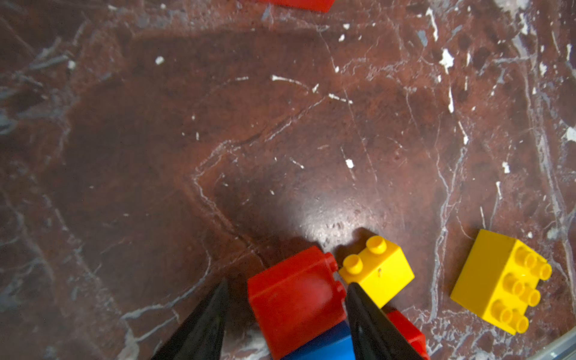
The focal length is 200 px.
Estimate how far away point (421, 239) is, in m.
0.12
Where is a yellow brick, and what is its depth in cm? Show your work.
Position in the image: (505, 269)
Endpoints: (485, 320), (520, 241)
Span in the image = √((520 - 485)² + (320 - 241)²) = 86 px
Actual span ≈ 4.8 cm
Distance = focal length × actual span / span in the image = 200 × 4.8 / 86 = 11.2 cm
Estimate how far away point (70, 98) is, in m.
0.08
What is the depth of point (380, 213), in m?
0.12
